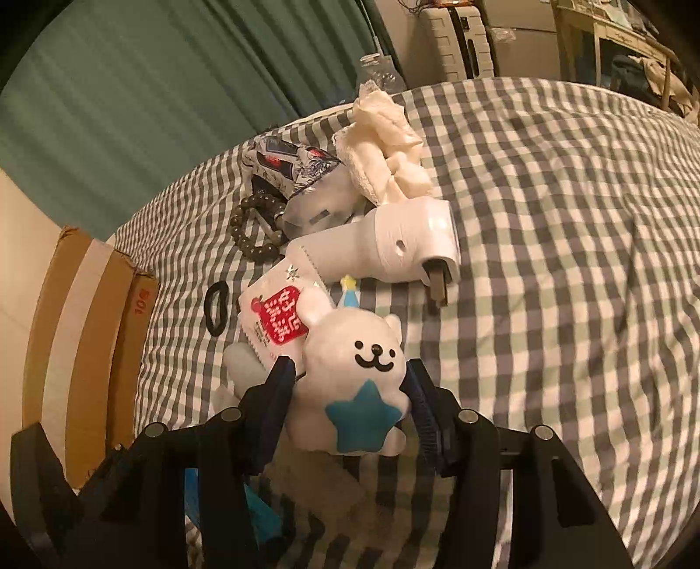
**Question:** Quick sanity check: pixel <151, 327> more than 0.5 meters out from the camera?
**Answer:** No.

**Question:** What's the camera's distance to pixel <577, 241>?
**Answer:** Roughly 0.109 meters.

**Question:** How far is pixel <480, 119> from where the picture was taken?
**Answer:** Roughly 0.157 meters.

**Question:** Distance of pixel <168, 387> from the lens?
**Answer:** Roughly 0.190 meters.

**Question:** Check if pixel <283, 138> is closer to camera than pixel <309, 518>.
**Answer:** No.

